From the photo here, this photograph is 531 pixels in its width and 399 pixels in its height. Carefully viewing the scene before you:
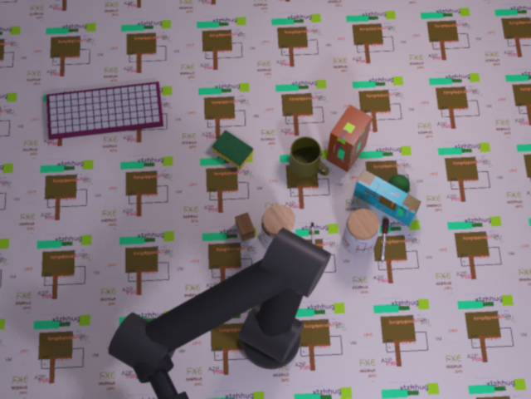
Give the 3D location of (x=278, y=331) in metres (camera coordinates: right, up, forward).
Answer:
(0.029, -0.296, 2.177)

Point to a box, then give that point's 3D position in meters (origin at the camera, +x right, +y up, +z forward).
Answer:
(387,198), at (0.299, 0.003, 2.381)

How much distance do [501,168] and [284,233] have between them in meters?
0.758

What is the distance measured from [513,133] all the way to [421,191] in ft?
0.984

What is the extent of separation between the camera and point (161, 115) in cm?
254.9

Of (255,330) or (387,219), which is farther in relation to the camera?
(387,219)

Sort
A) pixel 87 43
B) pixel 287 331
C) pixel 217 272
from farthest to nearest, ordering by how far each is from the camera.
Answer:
1. pixel 87 43
2. pixel 217 272
3. pixel 287 331

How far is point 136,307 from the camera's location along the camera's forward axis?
236.8cm

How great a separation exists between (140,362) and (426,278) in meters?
0.751

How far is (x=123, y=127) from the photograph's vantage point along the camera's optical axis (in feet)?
8.318

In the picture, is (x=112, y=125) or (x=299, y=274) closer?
(x=299, y=274)

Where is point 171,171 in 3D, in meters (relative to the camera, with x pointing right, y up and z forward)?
(-0.243, 0.072, 2.504)

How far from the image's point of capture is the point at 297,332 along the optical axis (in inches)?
86.84

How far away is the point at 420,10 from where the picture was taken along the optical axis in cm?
268.9

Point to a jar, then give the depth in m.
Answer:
[361,232], 2.309 m

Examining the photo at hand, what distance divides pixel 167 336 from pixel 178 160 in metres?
0.583

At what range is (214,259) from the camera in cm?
241.4

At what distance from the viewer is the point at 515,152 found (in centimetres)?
252.7

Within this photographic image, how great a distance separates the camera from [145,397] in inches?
89.97
